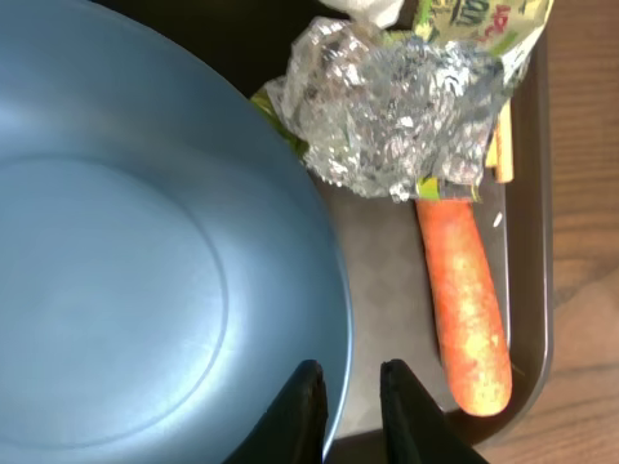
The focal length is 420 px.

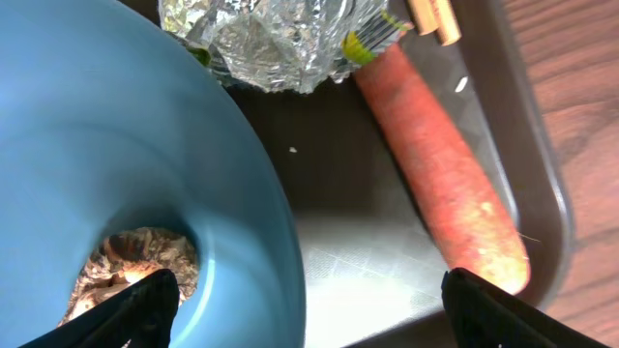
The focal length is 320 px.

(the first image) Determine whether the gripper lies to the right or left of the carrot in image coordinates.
left
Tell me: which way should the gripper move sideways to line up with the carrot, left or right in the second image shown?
right
